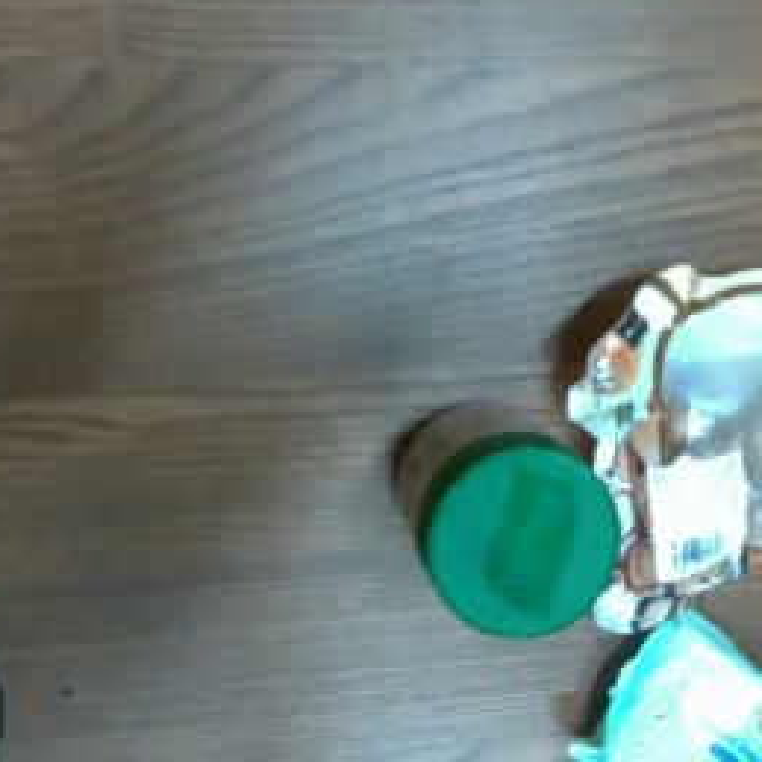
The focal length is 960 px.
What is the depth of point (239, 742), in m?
0.387
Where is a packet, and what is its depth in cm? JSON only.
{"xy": [719, 745], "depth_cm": 40.6}
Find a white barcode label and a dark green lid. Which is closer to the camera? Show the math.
White barcode label: at (698, 486), depth ≈ 37.6 cm
Dark green lid: at (522, 536), depth ≈ 31.2 cm
Comparison: 31.2 < 37.6
Answer: dark green lid
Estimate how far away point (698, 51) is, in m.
0.393
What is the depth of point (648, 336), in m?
0.372
